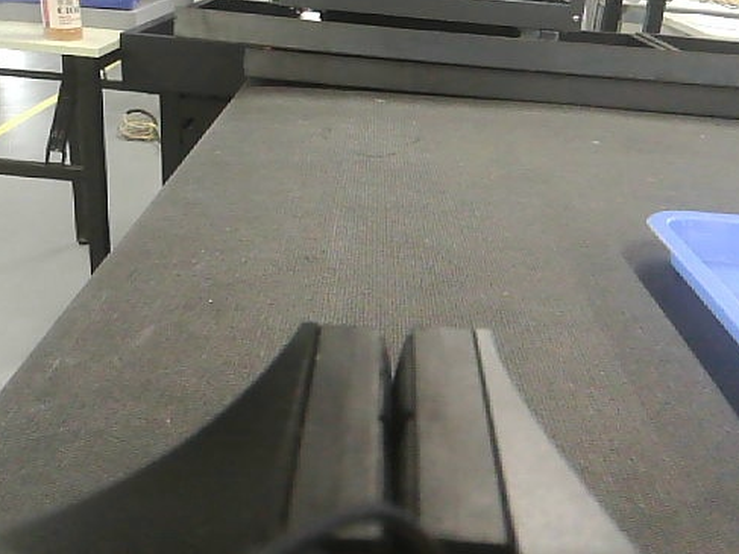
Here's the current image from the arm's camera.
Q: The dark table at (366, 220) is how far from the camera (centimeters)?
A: I'd estimate 56.6 cm.
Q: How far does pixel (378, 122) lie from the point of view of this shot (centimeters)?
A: Depth: 82.5 cm.
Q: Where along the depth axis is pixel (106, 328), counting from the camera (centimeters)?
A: That's 40.0 cm.
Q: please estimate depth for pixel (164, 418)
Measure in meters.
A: Looks like 0.339 m.
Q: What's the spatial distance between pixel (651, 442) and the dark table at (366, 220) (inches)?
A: Approximately 11.0 in.
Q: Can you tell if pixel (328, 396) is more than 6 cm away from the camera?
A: yes
